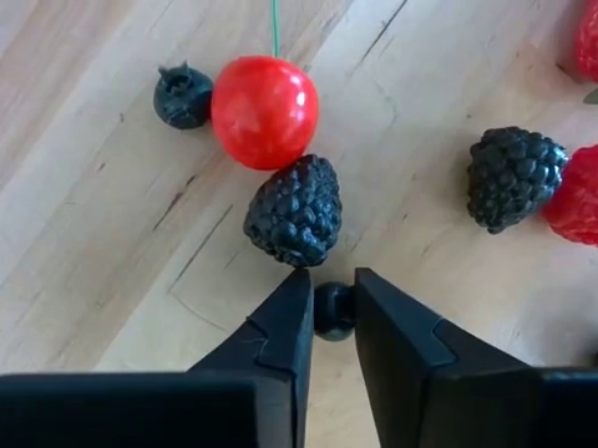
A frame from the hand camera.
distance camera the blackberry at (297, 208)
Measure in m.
0.091

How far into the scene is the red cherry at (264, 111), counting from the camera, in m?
0.089

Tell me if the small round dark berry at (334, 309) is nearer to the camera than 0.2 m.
yes

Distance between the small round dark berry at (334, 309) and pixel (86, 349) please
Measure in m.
0.066

